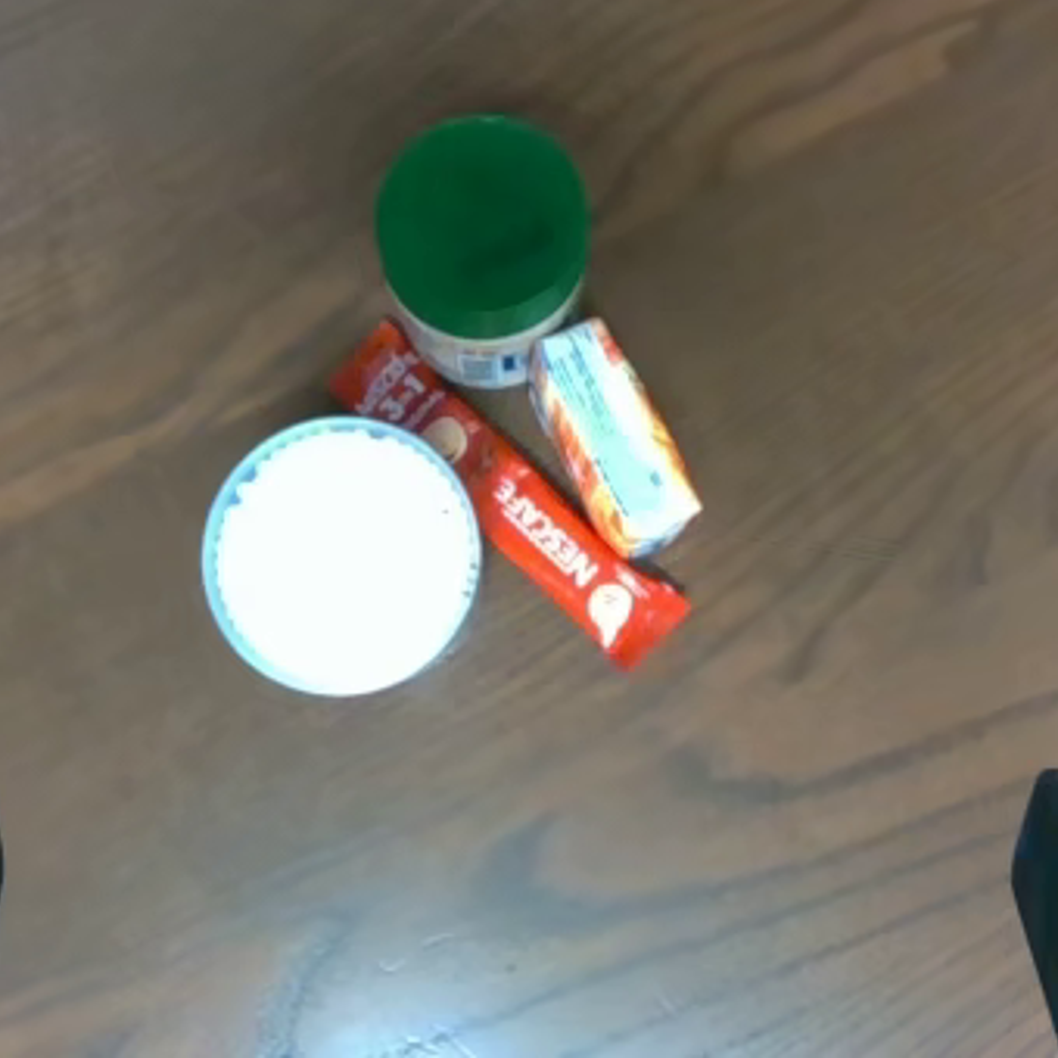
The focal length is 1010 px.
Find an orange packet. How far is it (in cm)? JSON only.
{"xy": [623, 605], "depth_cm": 35.2}
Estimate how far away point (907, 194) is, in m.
0.39
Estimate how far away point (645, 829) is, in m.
0.35
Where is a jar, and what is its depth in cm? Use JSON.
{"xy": [480, 216], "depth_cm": 30.5}
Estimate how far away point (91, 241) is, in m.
0.40
